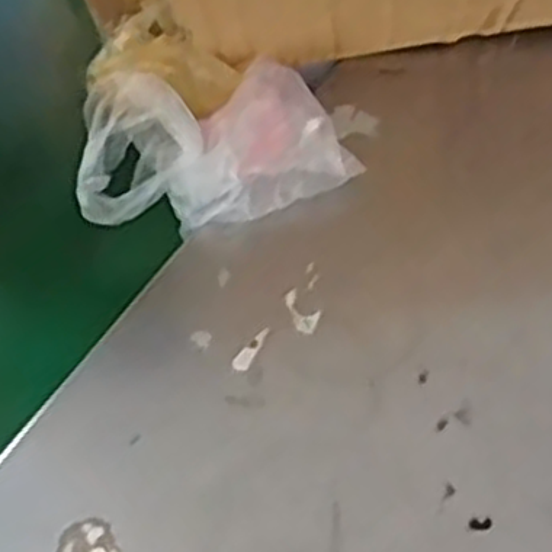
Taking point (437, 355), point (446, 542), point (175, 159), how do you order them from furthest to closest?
point (175, 159) → point (437, 355) → point (446, 542)

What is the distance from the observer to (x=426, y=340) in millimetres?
430

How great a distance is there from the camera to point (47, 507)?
392 millimetres

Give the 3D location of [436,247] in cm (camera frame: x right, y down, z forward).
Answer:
(7.8, -1.4, 46.0)

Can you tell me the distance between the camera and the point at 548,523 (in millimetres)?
385

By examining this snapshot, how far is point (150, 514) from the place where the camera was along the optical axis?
1.276 ft

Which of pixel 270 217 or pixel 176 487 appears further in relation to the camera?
pixel 270 217

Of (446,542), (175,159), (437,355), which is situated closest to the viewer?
(446,542)

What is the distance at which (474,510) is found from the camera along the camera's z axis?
15.24 inches

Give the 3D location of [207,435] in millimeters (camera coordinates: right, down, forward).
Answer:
(-28, 65, 405)

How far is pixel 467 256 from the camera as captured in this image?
45.8 centimetres

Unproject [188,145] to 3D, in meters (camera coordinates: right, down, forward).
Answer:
(-0.043, -0.064, 0.467)

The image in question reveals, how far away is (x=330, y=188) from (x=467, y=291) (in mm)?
83

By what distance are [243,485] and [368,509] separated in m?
0.051

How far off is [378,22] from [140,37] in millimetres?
120

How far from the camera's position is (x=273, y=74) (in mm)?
475

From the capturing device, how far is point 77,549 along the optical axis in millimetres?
382

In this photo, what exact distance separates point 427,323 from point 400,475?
74 mm

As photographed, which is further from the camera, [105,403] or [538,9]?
[538,9]

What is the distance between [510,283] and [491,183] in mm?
63

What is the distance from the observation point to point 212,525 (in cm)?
38.4
